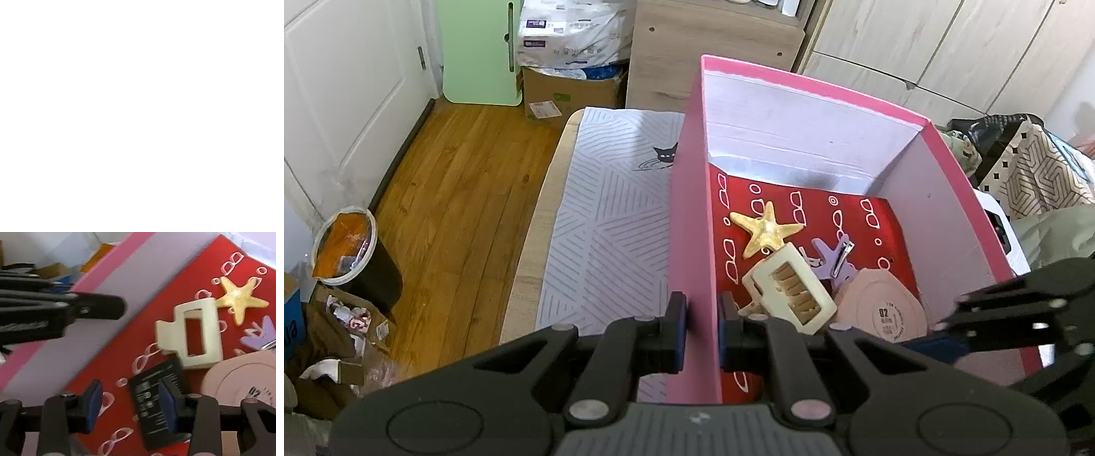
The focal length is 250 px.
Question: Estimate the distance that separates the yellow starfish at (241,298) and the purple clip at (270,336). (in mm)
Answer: 46

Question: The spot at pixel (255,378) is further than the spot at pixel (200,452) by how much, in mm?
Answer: 102

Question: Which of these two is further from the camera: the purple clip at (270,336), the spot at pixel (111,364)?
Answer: spot at pixel (111,364)

